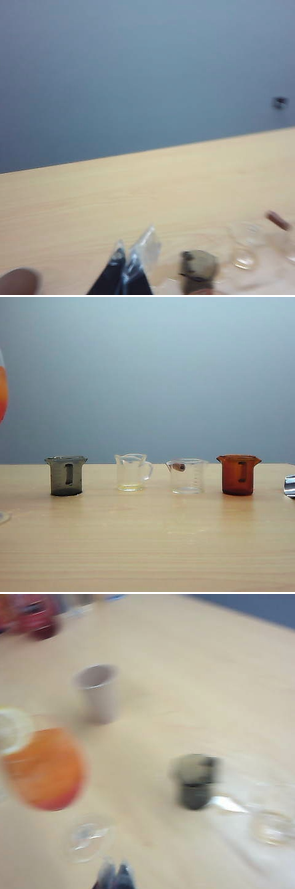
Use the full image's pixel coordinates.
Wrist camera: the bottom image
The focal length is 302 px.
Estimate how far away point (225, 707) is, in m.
0.571
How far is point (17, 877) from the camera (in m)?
0.408
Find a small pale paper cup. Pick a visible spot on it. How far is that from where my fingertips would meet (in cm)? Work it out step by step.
Where the fingertips would meet: pixel (117, 870), depth ≈ 9.6 cm
Small pale paper cup: pixel (96, 692), depth ≈ 53.0 cm
Ahead = object depth − fingertip depth = 53.0 − 9.6 = 43.4 cm
Right of the fingertips ≈ -7.6 cm
Down from the fingertips ≈ -14.3 cm
Straight-line distance = √(ahead² + right² + down²) = √(43.4² + (-7.6)² + (-14.3)²) = 46.3 cm
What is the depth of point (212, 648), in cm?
72.2
